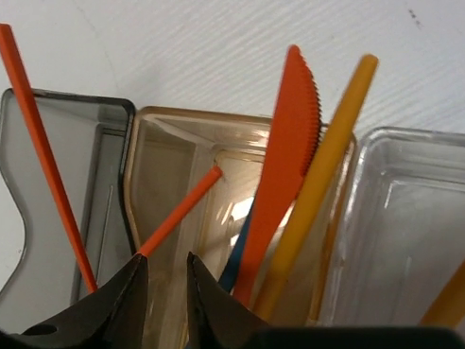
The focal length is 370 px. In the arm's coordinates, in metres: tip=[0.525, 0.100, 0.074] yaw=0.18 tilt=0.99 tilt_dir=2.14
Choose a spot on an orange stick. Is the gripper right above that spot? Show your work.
Orange stick: pixel (3, 32)
Where the gripper would land: (223, 254)
Offset right in the image ≈ -0.060 m
Offset up in the image ≈ 0.095 m
Image right, in the arm's axes = (cos(yaw), sin(yaw)) = (cos(0.18), sin(0.18)) = (0.984, 0.179)
Image up, in the arm's axes = (-sin(yaw), cos(yaw)) = (-0.179, 0.984)
Move = offset right * image right + offset up * image up = -0.060 * (0.984, 0.179) + 0.095 * (-0.179, 0.984) = (-0.076, 0.083) m
New position = tip + move = (0.525, 0.100) + (-0.076, 0.083) = (0.449, 0.183) m
Length of the move = sqrt((-0.076)^2 + 0.083^2) = 0.113 m
Lined up (within 0.02 m)? 0.113 >= 0.02, so no
